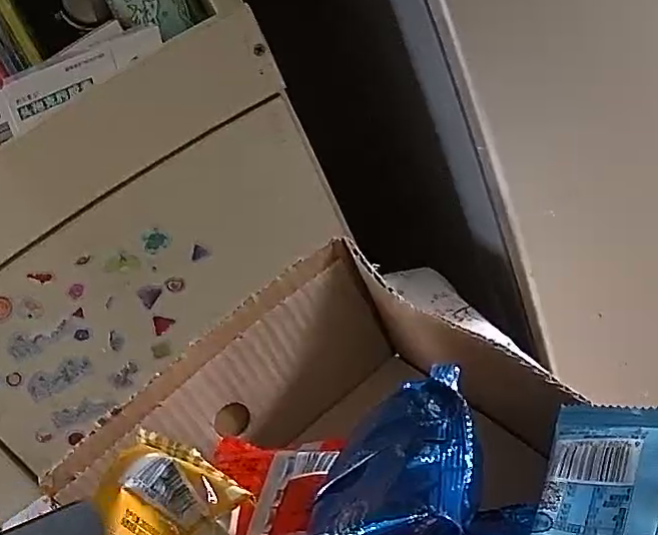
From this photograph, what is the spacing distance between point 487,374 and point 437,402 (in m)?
0.087

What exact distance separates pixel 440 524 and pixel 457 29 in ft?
0.762

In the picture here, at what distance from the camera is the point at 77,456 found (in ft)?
1.074

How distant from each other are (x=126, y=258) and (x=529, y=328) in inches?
9.79

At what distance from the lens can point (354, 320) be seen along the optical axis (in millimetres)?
388

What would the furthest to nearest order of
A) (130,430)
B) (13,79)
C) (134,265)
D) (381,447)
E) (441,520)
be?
(134,265), (13,79), (130,430), (381,447), (441,520)

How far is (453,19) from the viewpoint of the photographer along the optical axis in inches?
13.24

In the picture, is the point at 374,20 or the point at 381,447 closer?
the point at 381,447

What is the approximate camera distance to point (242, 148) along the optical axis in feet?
1.415

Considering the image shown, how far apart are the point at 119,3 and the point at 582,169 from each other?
282mm

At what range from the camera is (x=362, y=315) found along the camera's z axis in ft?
1.278

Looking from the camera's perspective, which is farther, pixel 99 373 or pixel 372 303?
pixel 99 373

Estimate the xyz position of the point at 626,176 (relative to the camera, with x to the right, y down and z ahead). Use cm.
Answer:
(17.2, -5.8, 41.1)

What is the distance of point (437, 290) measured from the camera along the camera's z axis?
49.6 centimetres

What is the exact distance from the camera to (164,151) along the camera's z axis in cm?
41.5

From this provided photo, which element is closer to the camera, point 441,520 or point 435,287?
point 441,520

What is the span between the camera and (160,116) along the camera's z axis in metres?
0.405

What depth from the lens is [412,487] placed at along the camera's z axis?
0.695 feet

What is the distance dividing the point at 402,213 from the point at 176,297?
0.212 metres

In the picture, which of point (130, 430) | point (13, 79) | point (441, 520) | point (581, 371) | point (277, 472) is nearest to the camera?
point (441, 520)

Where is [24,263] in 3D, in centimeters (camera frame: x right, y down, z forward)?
(-17.6, -0.7, 40.6)

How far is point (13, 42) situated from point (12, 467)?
10.79 inches

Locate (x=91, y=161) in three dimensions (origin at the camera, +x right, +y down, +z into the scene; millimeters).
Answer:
(-133, -62, 401)
